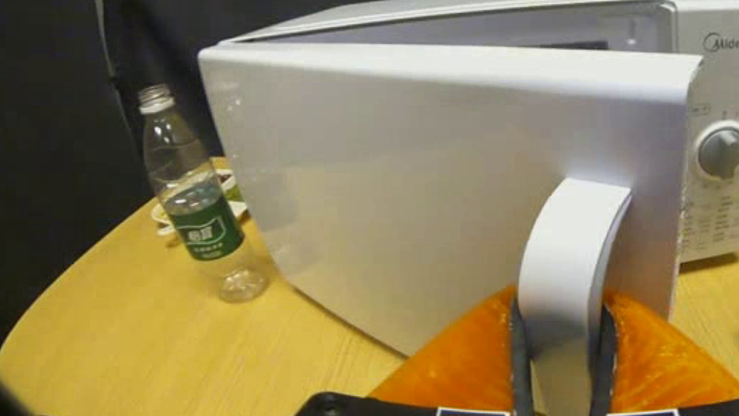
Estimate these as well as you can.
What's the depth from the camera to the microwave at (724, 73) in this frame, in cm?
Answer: Its depth is about 19.5 cm.
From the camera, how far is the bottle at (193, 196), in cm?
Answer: Somewhere near 37.3 cm.
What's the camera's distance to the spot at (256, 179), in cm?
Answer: 30.4 cm, roughly.
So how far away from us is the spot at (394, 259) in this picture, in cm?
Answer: 21.4 cm from the camera.
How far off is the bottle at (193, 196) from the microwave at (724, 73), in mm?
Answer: Best guess: 410 mm.
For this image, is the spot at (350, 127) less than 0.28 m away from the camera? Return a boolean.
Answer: True
